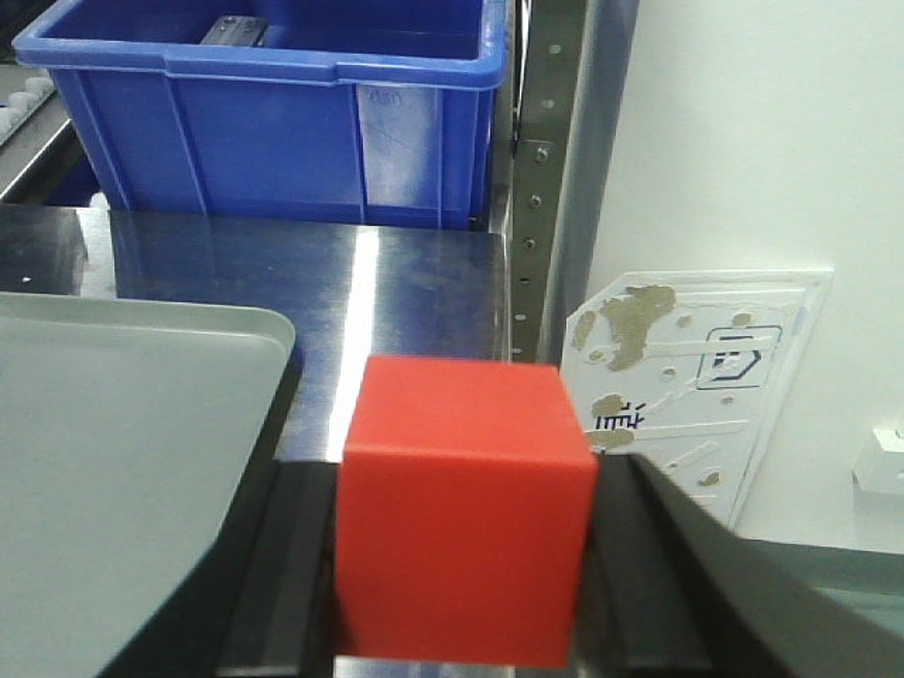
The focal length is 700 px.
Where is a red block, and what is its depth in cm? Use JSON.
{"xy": [469, 472], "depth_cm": 8.8}
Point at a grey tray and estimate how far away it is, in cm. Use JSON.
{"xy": [136, 401], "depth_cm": 40.5}
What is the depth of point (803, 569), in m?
1.135
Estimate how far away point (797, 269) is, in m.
0.832
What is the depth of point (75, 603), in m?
0.313
